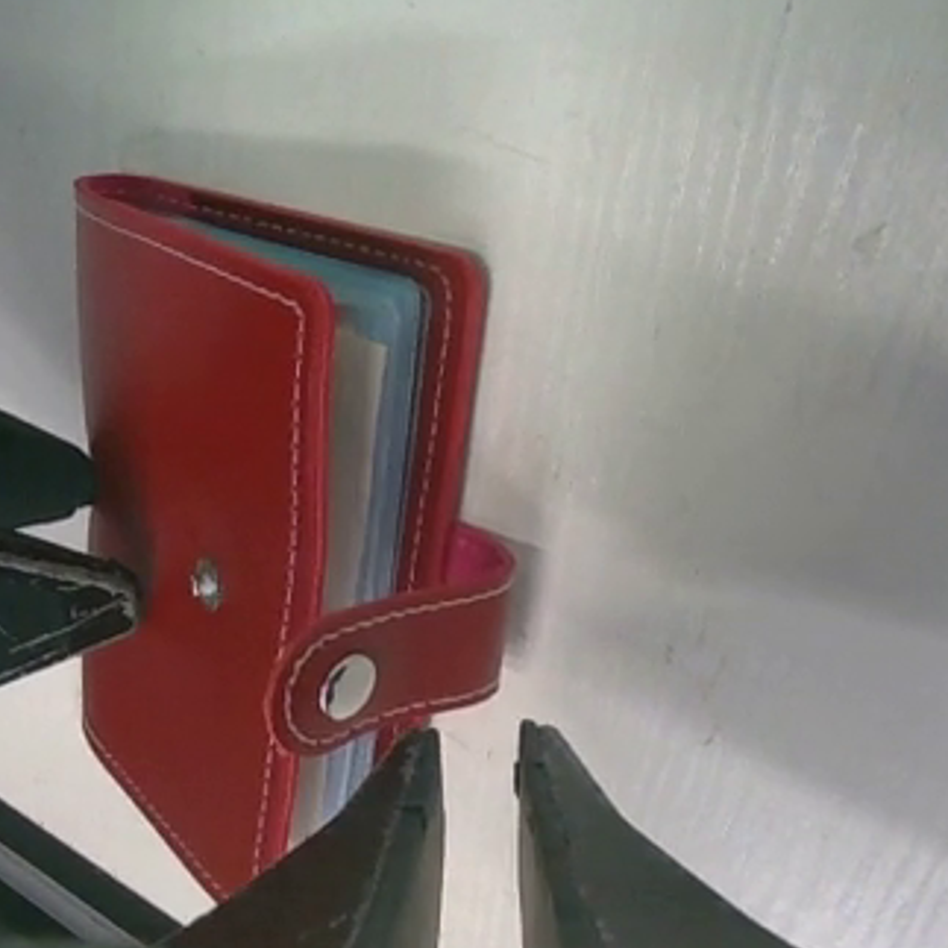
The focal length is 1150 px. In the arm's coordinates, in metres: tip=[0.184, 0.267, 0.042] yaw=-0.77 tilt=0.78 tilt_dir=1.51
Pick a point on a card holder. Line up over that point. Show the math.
Card holder: pixel (236, 685)
Spot straight below the gripper: (605, 666)
Error right in the image ~ -0.048 m
Error up in the image ~ -0.004 m
Image right, in the arm's axes = (cos(yaw), sin(yaw)) = (cos(-0.77), sin(-0.77)) = (0.718, -0.696)
Image up, in the arm's axes = (-sin(yaw), cos(yaw)) = (0.696, 0.718)
Move = error right * image right + error up * image up = -0.048 * (0.718, -0.696) + (-0.004) * (0.696, 0.718) = (-0.037, 0.031) m
Target = tip + move = (0.184, 0.267) + (-0.037, 0.031) = (0.147, 0.298) m
Distance to move = sqrt((-0.037)**2 + 0.031**2) = 0.048 m
Lined up before moving (within 0.02 m)? 0.048 >= 0.02, so no
